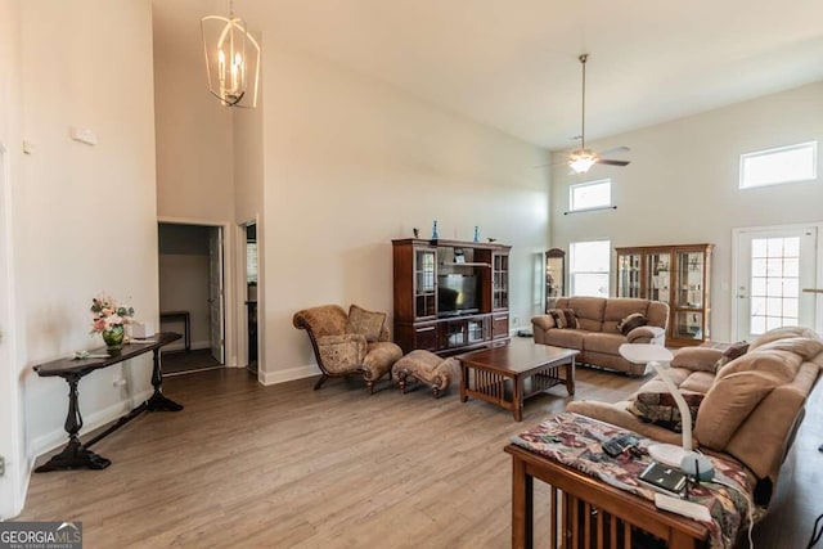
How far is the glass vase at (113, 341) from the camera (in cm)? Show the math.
Edges: (113, 325), (113, 355)
Physical size across the view ≈ 25.1 cm
Size in the image = 355 - 325 = 30 px
Focal length ≈ 370 px
Depth = focal length · physical size / size in the image = 370 · 25.1 / 30 = 309.6 cm
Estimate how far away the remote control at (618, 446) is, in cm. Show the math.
Edges: (601, 447), (639, 443)
Physical size across the view ≈ 16.3 cm
Size in the image = √((639 - 601)² + (447 - 443)²) = 38 px
Depth = focal length · physical size / size in the image = 370 · 16.3 / 38 = 158.7 cm
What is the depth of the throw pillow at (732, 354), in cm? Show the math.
Edges: (714, 367), (749, 344)
Physical size across the view ≈ 36.4 cm
Size in the image = √((749 - 714)² + (367 - 344)²) = 42 px
Depth = focal length · physical size / size in the image = 370 · 36.4 / 42 = 320.7 cm
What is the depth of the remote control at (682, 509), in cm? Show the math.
Edges: (653, 499), (711, 516)
Physical size across the view ≈ 19.5 cm
Size in the image = √((711 - 653)² + (516 - 499)²) = 60 px
Depth = focal length · physical size / size in the image = 370 · 19.5 / 60 = 120.2 cm
